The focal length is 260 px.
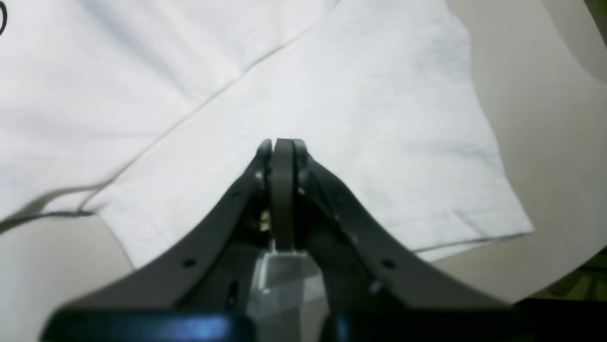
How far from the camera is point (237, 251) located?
0.241ft

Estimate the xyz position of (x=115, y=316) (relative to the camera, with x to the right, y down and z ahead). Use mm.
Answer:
(-28, 21, 38)

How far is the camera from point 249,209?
0.274 feet

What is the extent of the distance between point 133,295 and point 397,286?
5.1 centimetres

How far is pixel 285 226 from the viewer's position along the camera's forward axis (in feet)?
0.31

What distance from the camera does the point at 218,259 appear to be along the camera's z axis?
0.202 feet

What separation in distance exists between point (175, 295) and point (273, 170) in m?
0.05

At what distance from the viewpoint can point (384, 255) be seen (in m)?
0.06

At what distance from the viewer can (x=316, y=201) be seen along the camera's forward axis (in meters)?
0.09

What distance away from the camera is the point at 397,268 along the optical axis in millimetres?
57

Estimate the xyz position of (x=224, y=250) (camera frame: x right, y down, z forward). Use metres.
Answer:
(-0.020, 0.019, 0.064)

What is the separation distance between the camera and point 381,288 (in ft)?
0.17

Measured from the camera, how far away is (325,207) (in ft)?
0.27

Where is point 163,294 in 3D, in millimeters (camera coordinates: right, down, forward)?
(-27, 24, 49)
